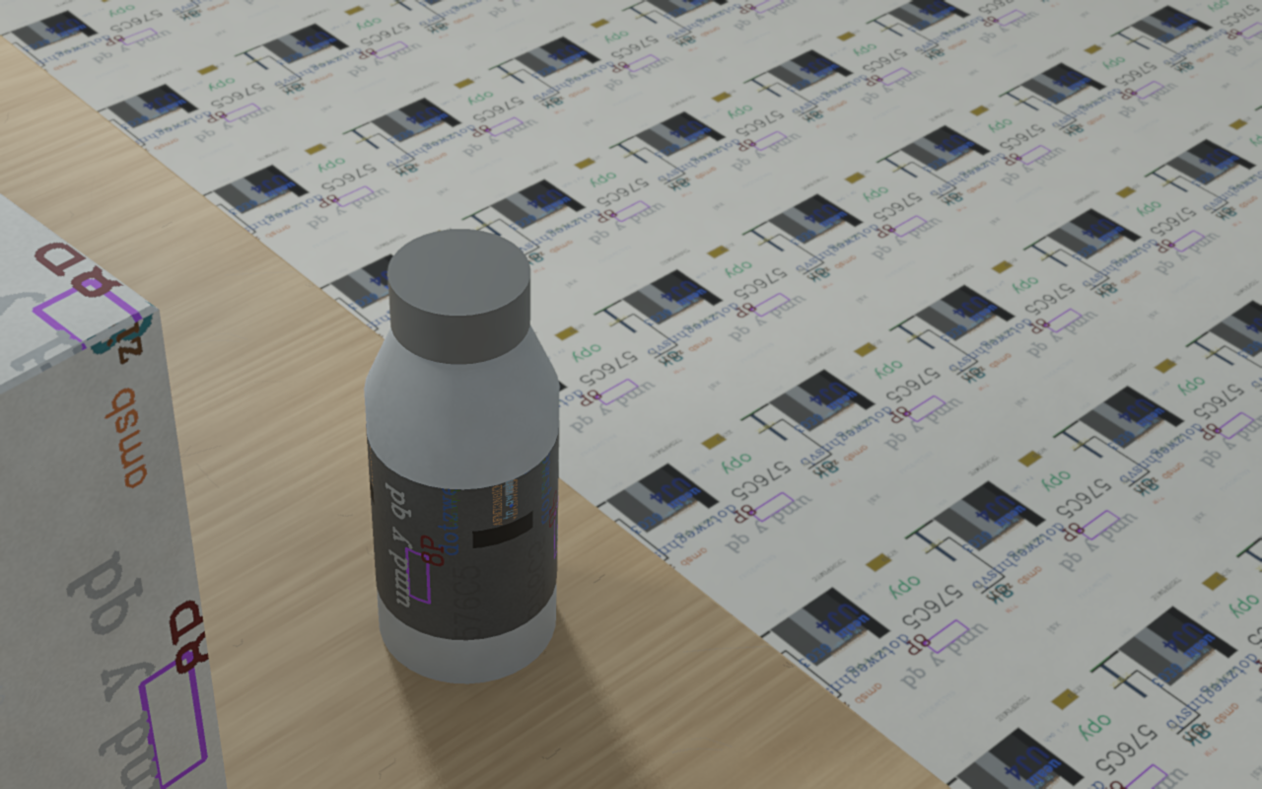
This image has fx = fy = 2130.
How far apart, point to point, are the spot at (55, 660) and the bottle at (463, 462) (centimeters)?
=> 14.8 cm
Could you check if the bottle at (463, 462) is closer to the camera than 70 cm? (Y/N)
=> Y
how far the spot at (182, 169) from the spot at (199, 622)
I need it in centimeters.
=> 141.7 cm
How far away from the viewer does the spot at (1013, 580) sit (centimeters)?
=> 138.6 cm
